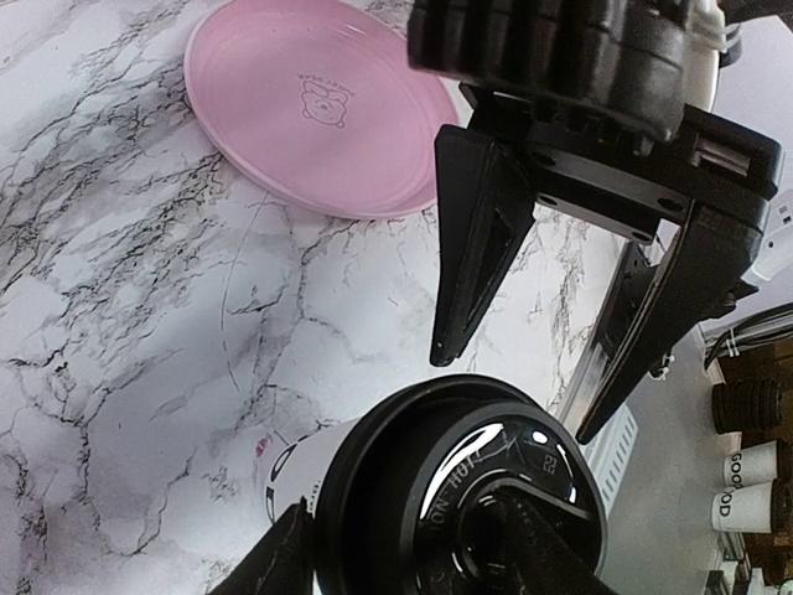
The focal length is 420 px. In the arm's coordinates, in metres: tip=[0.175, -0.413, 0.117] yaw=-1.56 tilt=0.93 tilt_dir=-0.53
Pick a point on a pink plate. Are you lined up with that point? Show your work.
Pink plate: at (304, 89)
Where the gripper would land if lowered vertically: (408, 523)
Gap right in the image ≈ -0.007 m
Gap up in the image ≈ 0.238 m
Image right, in the arm's axes = (cos(yaw), sin(yaw)) = (cos(-1.56), sin(-1.56)) = (0.011, -1.000)
Image up, in the arm's axes = (-sin(yaw), cos(yaw)) = (1.000, 0.011)
Move = gap right × image right + gap up × image up = -0.007 × (0.011, -1.000) + 0.238 × (1.000, 0.011) = (0.238, 0.010) m
Goal = tip + move = (0.175, -0.413) + (0.238, 0.010) = (0.413, -0.403) m
Distance to move = √(0.238² + 0.010²) = 0.238 m
Lined up (within 0.02 m)? 0.238 ≥ 0.02, so no
